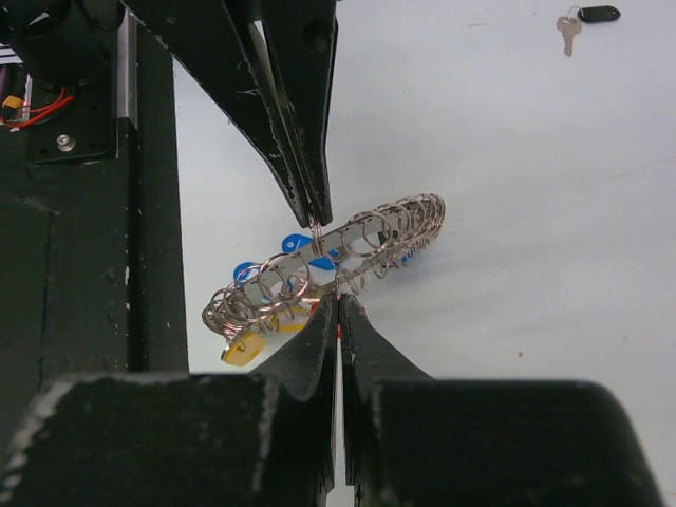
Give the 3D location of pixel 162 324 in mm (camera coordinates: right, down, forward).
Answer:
(-138, 52, 314)

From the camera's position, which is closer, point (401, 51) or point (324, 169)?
point (324, 169)

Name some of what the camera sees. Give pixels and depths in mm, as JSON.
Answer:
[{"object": "lone black-headed key", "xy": [586, 19], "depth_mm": 437}]

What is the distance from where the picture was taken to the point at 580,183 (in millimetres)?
370

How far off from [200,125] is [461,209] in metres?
0.244

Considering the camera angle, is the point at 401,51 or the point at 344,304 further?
the point at 401,51

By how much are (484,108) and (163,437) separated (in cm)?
42.1

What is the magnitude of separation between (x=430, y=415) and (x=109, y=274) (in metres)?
0.342

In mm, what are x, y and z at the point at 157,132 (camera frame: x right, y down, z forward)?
(-168, -112, 372)

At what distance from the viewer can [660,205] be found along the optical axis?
0.366 meters

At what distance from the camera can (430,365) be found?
308 millimetres

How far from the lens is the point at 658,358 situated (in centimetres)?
31.8

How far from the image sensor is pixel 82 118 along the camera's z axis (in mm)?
359

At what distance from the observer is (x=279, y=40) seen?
4.07 inches

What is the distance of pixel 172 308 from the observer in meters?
0.318

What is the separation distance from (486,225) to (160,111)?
31.2 cm

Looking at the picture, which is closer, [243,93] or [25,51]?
[243,93]

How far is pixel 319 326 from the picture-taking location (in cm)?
10.7
